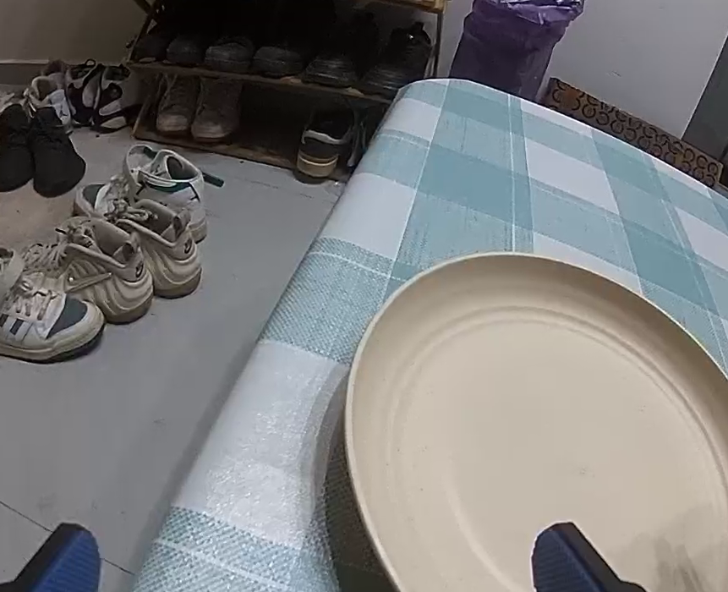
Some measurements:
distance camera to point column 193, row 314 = 0.787 metres
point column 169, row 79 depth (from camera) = 1.141 metres
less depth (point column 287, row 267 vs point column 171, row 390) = point column 171, row 390
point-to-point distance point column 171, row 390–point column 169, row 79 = 0.839 metres
